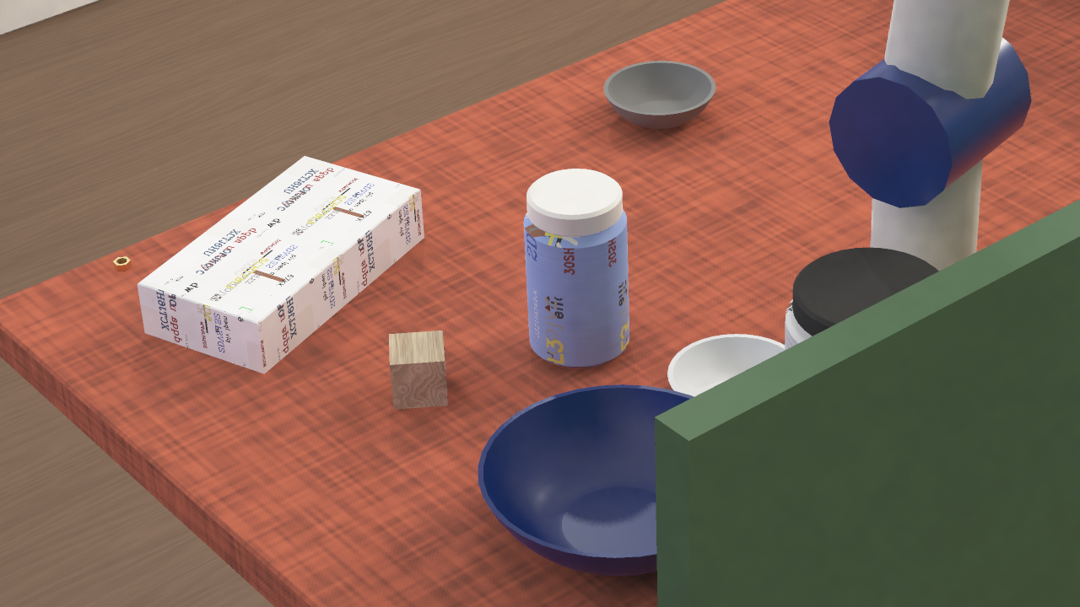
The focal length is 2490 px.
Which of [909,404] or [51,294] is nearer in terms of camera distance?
[909,404]

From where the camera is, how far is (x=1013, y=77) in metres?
1.37

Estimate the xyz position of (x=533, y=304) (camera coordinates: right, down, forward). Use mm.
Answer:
(-4, 1, 1470)

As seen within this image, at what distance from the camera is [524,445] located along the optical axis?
1.38 m

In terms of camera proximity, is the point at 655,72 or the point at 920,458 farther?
the point at 655,72

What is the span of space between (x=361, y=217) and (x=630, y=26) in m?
1.71

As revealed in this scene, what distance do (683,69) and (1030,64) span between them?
251 millimetres

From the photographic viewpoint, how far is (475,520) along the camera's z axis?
1.37 metres

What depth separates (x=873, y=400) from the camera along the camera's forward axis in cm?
99.9

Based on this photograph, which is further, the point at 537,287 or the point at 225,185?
the point at 225,185

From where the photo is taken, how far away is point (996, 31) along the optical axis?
1322mm

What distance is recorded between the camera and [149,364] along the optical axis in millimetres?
1506

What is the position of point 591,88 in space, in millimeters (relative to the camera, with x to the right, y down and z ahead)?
(37, -153, 1772)

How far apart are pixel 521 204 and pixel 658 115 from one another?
12.1 cm

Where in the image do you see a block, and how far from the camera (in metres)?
[418, 369], 1.443 metres

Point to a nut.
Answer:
(121, 264)

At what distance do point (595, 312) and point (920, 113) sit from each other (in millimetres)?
240

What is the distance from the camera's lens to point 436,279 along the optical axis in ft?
5.16

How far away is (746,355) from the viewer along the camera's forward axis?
147.1 cm
